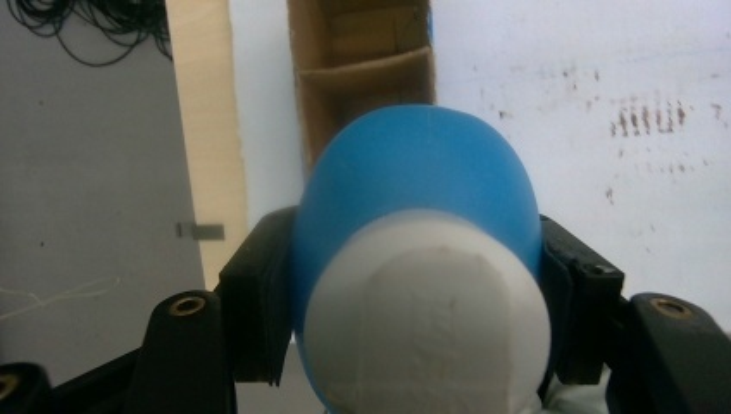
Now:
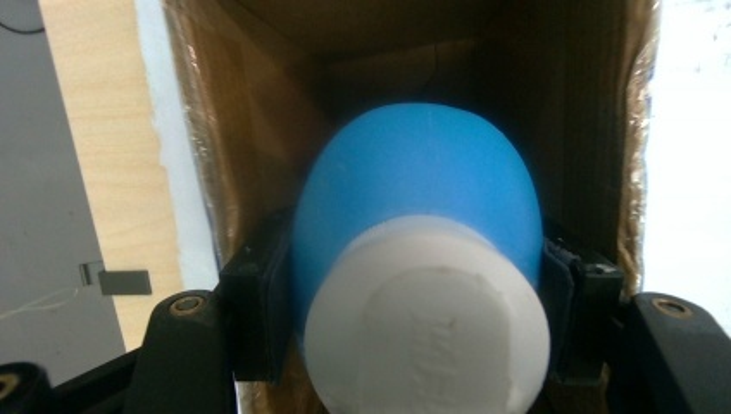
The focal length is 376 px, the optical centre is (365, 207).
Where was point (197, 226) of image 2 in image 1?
[260, 194]
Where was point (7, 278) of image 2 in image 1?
[60, 266]
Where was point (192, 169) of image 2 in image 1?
[260, 159]
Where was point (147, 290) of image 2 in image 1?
[222, 237]
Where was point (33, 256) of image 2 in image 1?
[83, 248]
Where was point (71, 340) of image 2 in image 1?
[108, 323]
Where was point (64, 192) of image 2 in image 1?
[115, 194]
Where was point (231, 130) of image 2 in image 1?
[311, 127]
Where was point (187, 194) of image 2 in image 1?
[256, 174]
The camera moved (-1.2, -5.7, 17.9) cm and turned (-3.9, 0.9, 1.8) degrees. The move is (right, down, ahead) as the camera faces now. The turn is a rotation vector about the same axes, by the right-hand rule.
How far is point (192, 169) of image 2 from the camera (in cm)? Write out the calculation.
Same point in image 1: (260, 159)
Lens distortion: small
Without the rotation = (260, 159) rotated by (3.9, -0.9, -1.8) degrees = (251, 136)
Shift in x = 251 - 192 = 59 px
Pixels from centre = 251 - 365 = -114 px
Depth = (focal length · move right - pixels from centre · move ahead) / shift = (376 · (-1.2) - (-114) · 17.9) / 59 = (-451.2 - (-2040.6)) / 59 = 1589.4 / 59 = 26.9 cm
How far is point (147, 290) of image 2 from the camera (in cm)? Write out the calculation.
Same point in image 1: (222, 237)
Lens distortion: small
Without the rotation = (222, 237) rotated by (3.9, -0.9, -1.8) degrees = (216, 216)
Shift in y = 216 - 290 = -74 px
Pixels from centre = 216 - 207 = 9 px
Depth = (focal length · move down - pixels from centre · move ahead) / shift = (376 · (-5.7) - 9 · 17.9) / (-74) = (-2143.2 - 161.1) / (-74) = -2304.3 / (-74) = 31.1 cm
